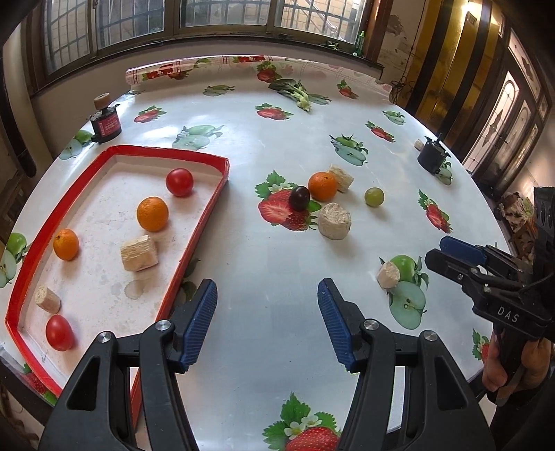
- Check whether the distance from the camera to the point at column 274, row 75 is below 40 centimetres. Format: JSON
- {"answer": false}
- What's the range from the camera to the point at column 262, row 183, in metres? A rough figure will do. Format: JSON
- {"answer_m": 0.26}
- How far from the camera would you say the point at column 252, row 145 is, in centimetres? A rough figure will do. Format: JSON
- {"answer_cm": 31}
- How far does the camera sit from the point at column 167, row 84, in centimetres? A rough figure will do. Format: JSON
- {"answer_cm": 46}
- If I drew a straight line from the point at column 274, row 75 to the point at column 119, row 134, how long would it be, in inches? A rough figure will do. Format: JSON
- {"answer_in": 18}
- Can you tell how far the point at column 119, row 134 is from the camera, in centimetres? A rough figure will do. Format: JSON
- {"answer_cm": 32}
